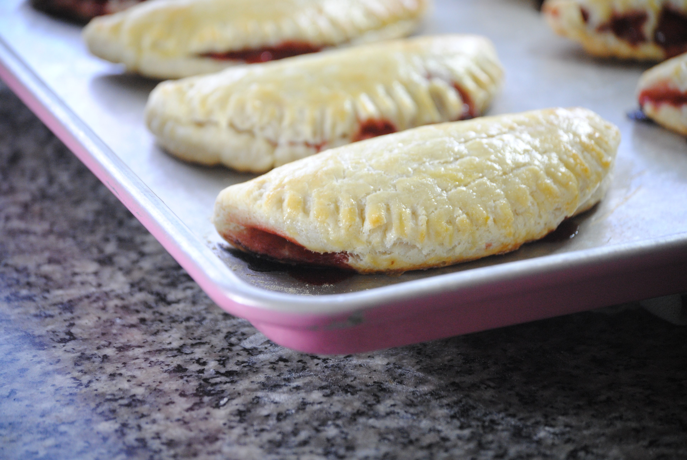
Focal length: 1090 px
Work out how far the leaking fruit filling at column 283, row 249 is from the camera's viewpoint. Use millimetres. Reply in plain English. It's about 329 mm away.
Looking at this photo, what's the depth of the baked hand pie at column 425, row 193 in millimetres? Reply in plain English. 322 mm or so.
What's the camera's distance to the surface at column 212, row 350 in millimetres? Reply in plain English. 322 mm from the camera.
